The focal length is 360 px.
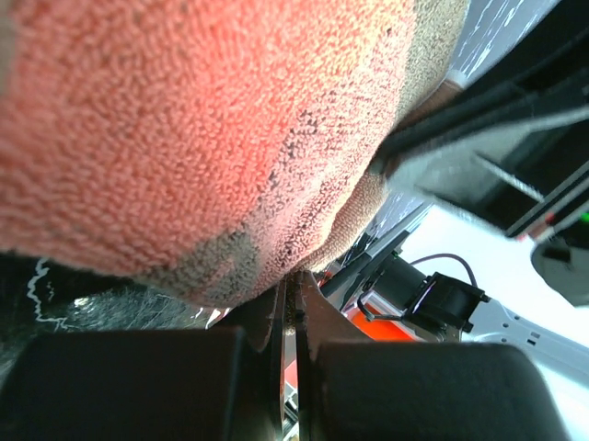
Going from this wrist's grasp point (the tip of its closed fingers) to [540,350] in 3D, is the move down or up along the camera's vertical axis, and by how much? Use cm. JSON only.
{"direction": "down", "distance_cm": 12.2}

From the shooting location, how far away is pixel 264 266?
10.1 cm

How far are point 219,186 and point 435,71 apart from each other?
9.6 centimetres

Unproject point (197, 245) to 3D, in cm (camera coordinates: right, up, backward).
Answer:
(-2.0, -0.5, -7.4)

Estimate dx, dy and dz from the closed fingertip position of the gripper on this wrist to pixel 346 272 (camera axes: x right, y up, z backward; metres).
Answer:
(0.057, -0.034, -0.241)

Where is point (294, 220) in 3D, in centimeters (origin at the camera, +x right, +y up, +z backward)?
(-0.1, 0.1, -10.3)

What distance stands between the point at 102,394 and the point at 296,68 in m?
0.062

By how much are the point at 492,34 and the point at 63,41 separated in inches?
10.88

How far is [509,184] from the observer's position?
16.2cm

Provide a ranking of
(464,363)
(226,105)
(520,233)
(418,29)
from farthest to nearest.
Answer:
(520,233), (418,29), (226,105), (464,363)

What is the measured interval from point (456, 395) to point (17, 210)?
0.176ft

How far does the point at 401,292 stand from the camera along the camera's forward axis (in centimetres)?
49.2

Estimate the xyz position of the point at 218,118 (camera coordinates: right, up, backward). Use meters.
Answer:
(-0.013, 0.018, -0.061)

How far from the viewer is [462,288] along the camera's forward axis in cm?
47.2

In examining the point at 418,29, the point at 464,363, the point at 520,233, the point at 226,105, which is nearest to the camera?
the point at 464,363

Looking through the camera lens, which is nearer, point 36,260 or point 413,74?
point 36,260

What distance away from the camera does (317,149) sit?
0.297ft

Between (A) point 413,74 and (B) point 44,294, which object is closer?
(B) point 44,294

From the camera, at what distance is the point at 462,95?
5.31 inches

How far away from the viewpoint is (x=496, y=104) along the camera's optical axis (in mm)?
131

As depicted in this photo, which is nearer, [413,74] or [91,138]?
[91,138]

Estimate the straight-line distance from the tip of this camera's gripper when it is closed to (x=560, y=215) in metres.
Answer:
0.127

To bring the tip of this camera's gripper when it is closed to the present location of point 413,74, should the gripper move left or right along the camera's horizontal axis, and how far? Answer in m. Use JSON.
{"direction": "right", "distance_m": 0.039}

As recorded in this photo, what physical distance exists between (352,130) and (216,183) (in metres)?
0.047

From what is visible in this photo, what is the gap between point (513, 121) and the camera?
128 millimetres

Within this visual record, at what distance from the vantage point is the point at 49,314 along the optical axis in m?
0.077
